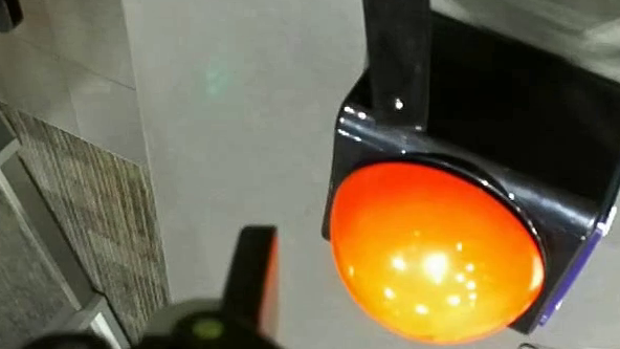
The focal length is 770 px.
Query: For this image, determine the depth of the point at [128, 309].
A: 67.5 centimetres B: 193.6 centimetres C: 114.3 centimetres D: 327.9 centimetres
Result: D
Query: In three-dimensional space, how far apart are the black box at [543, 105] and the point at [280, 235]?
A: 25.9 centimetres B: 40.8 centimetres C: 16.5 centimetres
Result: A
Query: Estimate how far the point at [203, 217] lies from the point at [211, 218] in the physical scene. In cm, please.
Result: 0.8 centimetres
Query: Depth order question: does the point at [211, 218] come after the point at [452, 127] going away from the camera?
A: No B: Yes
Result: B
Query: Compute the norm of the vector from the point at [452, 127] to the point at [445, 271].
A: 5.5 centimetres B: 3.6 centimetres C: 8.5 centimetres
Result: A
